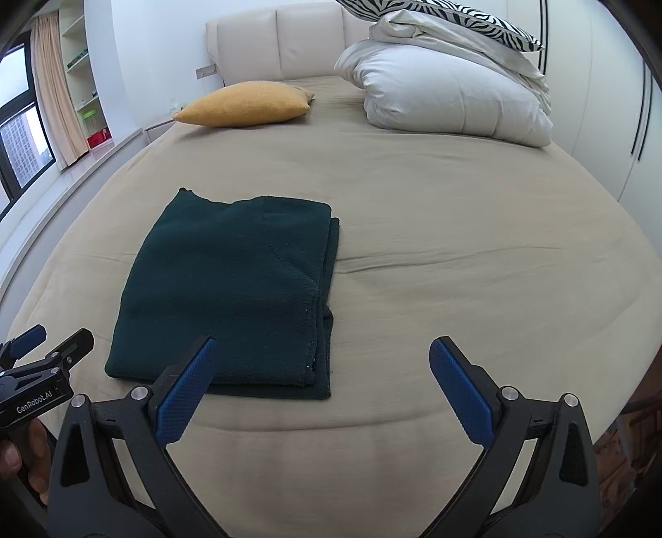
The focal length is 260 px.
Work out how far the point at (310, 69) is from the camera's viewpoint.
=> About 127.1 centimeters
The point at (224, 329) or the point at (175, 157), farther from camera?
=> The point at (175, 157)
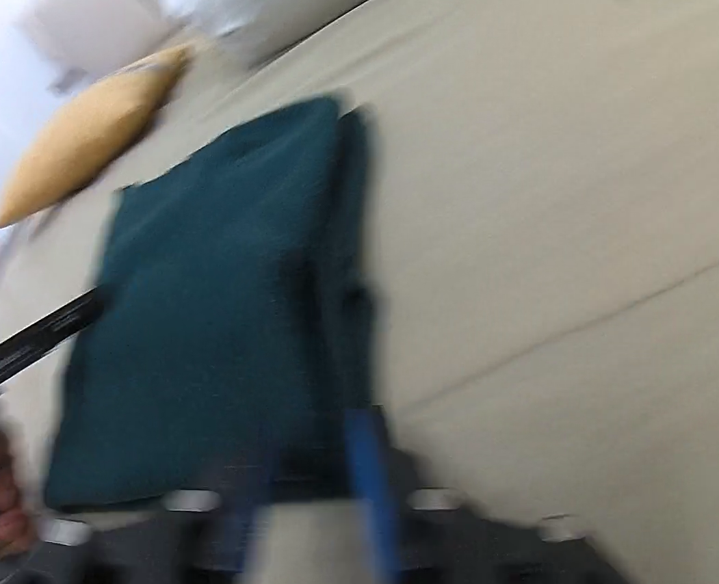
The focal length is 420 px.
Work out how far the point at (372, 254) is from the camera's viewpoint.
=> About 16.7 centimeters
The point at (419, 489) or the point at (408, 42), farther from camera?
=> The point at (408, 42)
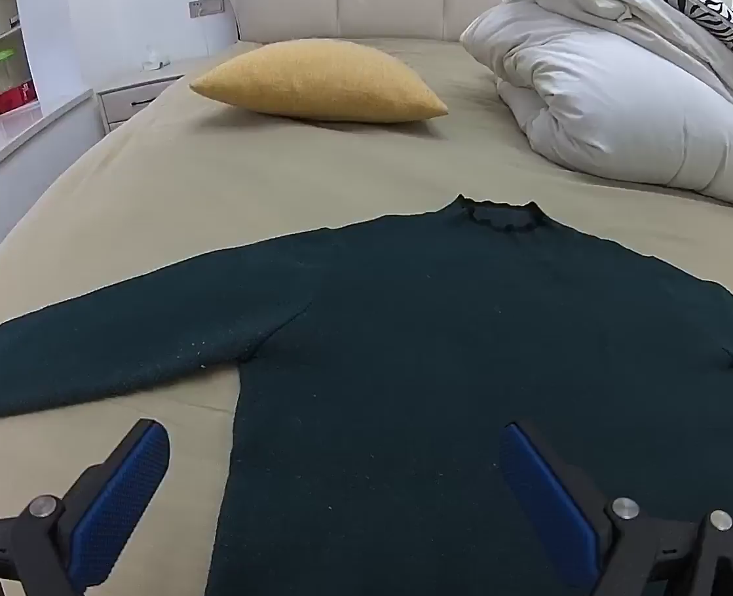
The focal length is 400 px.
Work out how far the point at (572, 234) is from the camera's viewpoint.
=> About 40.1 centimeters
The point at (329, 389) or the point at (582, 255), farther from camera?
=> The point at (582, 255)
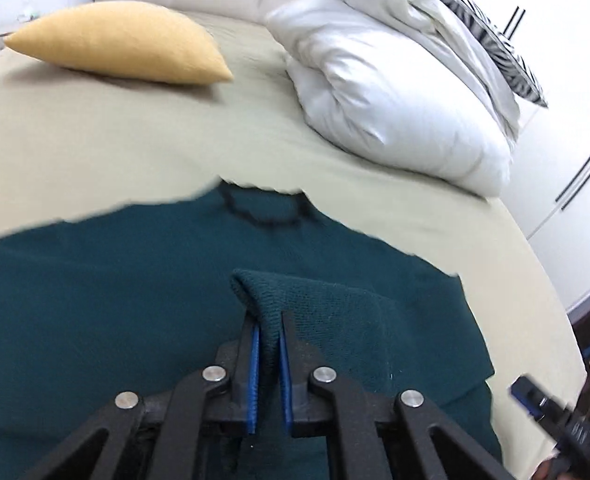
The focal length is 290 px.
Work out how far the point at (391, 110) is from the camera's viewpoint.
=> About 38.3 centimeters
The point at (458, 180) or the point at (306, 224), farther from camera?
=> The point at (458, 180)
